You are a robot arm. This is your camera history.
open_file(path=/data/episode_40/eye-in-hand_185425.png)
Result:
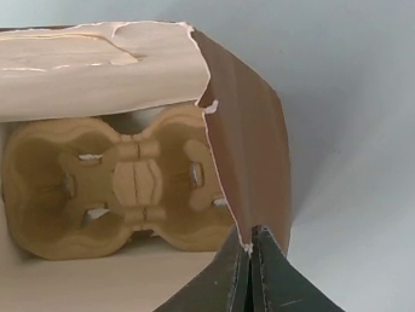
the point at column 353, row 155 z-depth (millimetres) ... 356
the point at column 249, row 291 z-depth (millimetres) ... 92
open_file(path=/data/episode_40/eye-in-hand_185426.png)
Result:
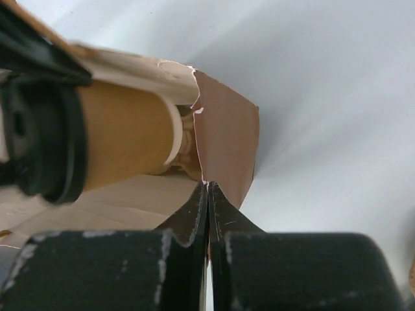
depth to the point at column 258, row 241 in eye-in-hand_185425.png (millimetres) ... 124
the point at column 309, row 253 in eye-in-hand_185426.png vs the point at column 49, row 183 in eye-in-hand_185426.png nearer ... point at column 309, row 253 in eye-in-hand_185426.png
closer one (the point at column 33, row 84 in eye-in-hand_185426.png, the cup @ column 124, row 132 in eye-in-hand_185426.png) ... point at column 33, row 84 in eye-in-hand_185426.png
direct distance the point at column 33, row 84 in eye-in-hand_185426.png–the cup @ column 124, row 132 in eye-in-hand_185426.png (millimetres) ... 52
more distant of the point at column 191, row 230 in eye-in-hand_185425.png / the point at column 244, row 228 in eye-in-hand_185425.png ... point at column 191, row 230 in eye-in-hand_185425.png
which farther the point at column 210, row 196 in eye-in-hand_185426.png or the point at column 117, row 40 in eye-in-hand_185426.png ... point at column 117, row 40 in eye-in-hand_185426.png
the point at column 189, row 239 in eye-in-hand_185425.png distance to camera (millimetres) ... 348
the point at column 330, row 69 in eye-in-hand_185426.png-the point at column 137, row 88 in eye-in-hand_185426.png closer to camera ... point at column 137, row 88 in eye-in-hand_185426.png
